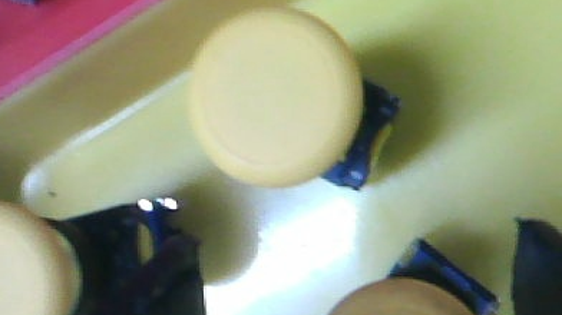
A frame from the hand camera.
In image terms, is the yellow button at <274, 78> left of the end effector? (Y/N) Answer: Y.
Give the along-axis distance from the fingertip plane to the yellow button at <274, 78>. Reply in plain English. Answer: The forward offset of the yellow button at <274, 78> from the gripper's fingertips along the tool axis is 42 mm.
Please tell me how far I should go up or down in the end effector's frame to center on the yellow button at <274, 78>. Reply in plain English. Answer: The up/down move of the end effector in its own frame that lines it up with the yellow button at <274, 78> is 21 mm up.
